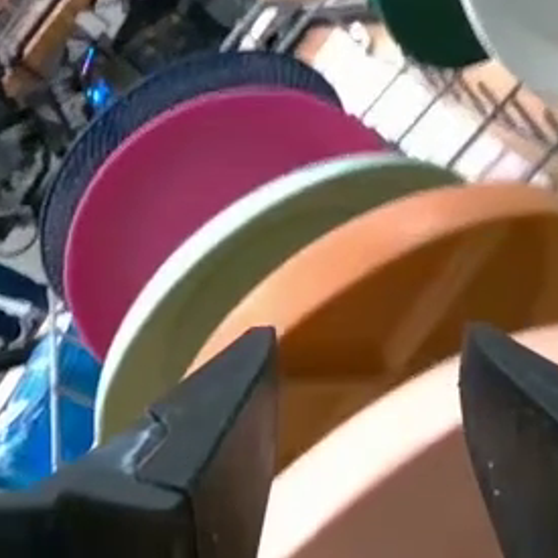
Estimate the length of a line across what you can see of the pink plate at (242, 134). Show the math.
Actual span ≈ 15.8 cm
Edges: (65, 285), (317, 98)
Span in pixels = sqrt((317 - 65)^2 + (285 - 98)^2) = 314 px
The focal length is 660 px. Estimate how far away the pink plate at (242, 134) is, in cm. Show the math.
Distance = focal length * actual span / span in pixels = 660 * 15.8 / 314 = 33.2 cm
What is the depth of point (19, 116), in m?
0.644
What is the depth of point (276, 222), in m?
0.221
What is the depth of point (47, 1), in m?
2.316
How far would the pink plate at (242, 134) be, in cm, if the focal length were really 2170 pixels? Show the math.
Distance = focal length * actual span / span in pixels = 2170 * 15.8 / 314 = 109.2 cm
